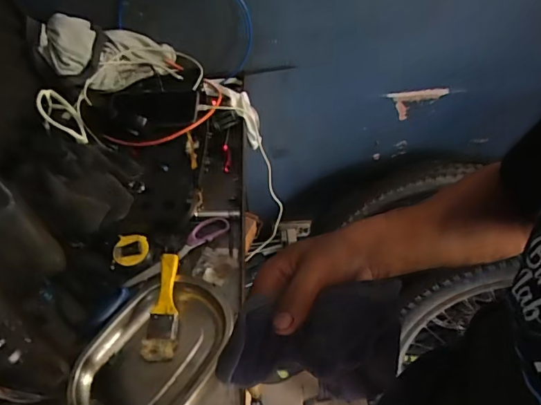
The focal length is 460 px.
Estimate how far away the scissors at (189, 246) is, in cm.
69.7
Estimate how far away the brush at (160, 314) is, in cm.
62.2
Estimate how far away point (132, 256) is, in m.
0.682
